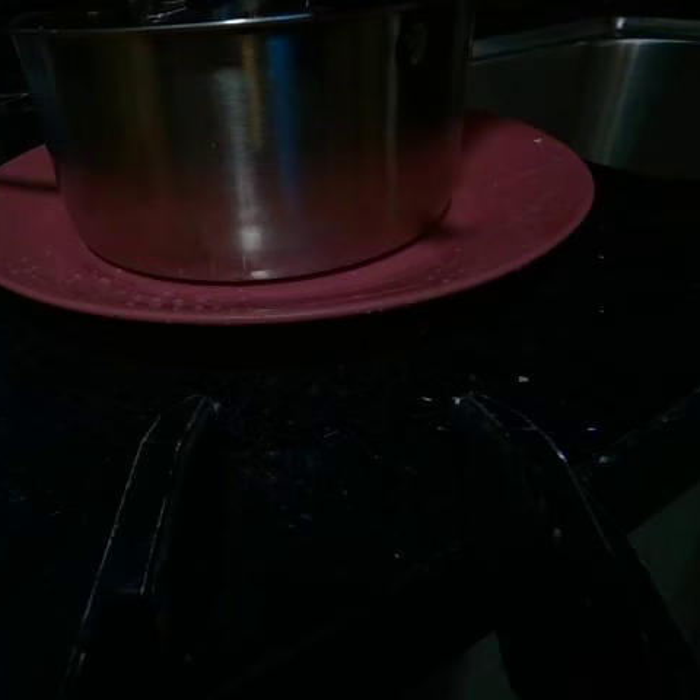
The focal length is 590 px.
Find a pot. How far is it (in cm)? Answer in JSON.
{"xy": [245, 146], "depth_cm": 16.6}
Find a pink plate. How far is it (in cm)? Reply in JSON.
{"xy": [524, 193], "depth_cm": 18.2}
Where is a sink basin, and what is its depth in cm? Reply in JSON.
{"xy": [646, 95], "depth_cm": 61.4}
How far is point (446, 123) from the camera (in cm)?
19.5
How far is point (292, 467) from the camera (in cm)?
11.6
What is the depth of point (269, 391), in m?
0.136
